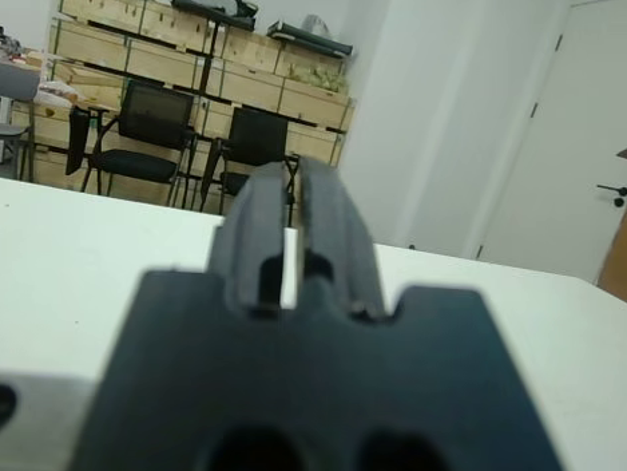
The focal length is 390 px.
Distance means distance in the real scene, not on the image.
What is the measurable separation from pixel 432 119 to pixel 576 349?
97.40 inches

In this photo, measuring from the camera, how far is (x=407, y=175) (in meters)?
2.90

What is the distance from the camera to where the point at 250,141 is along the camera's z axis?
2638mm

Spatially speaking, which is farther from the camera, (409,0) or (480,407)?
(409,0)

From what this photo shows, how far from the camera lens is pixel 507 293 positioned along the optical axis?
2.279 ft

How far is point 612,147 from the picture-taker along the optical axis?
2166 mm

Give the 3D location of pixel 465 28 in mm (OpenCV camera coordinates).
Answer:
(1019, -1382, 2601)

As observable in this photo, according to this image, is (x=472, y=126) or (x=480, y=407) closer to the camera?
(x=480, y=407)

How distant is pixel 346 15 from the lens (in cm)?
305.1

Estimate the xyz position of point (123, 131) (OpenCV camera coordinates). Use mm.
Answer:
(-1201, -655, 2386)

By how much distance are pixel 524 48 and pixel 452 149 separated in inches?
31.22

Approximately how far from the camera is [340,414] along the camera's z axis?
1.94 inches

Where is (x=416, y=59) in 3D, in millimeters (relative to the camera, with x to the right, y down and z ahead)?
(696, -1190, 2630)

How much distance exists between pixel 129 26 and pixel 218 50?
0.61 meters

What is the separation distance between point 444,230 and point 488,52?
1.25 meters

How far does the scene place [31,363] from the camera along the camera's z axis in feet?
0.85

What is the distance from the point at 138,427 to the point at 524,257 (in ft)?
9.42

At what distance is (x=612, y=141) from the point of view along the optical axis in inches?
85.46

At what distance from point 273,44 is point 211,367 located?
120.78 inches

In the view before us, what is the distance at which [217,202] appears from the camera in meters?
2.90

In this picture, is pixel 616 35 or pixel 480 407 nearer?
pixel 480 407
